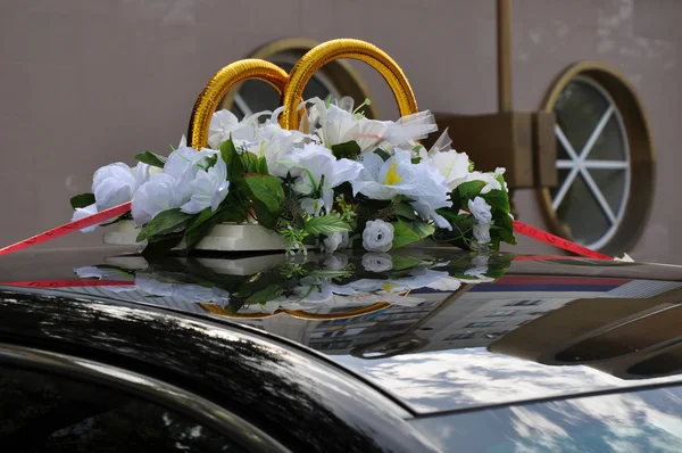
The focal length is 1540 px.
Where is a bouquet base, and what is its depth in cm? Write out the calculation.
Position in the image: (210, 241)
Opposite edges: (106, 235), (285, 244)
Size in the image = sqrt((285 - 106)**2 + (244 - 235)**2) = 179 px
True size ~ 24.6 cm
Depth = focal length * true size / size in the image = 1540 * 24.6 / 179 = 211.6 cm
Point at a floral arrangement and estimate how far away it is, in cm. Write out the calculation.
Position in the image: (310, 183)
Opposite edges: (75, 197), (505, 187)
Size in the image = sqrt((505 - 75)**2 + (197 - 187)**2) = 430 px
True size ~ 61.0 cm
Depth = focal length * true size / size in the image = 1540 * 61.0 / 430 = 218.5 cm
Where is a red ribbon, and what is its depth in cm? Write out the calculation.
Position in the image: (556, 241)
Opposite edges: (514, 225), (612, 258)
Size in the image = sqrt((612 - 514)**2 + (258 - 225)**2) = 103 px
True size ~ 16.1 cm
Depth = focal length * true size / size in the image = 1540 * 16.1 / 103 = 240.7 cm
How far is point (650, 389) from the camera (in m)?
1.528
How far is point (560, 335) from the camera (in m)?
1.601
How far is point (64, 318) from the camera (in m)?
1.633
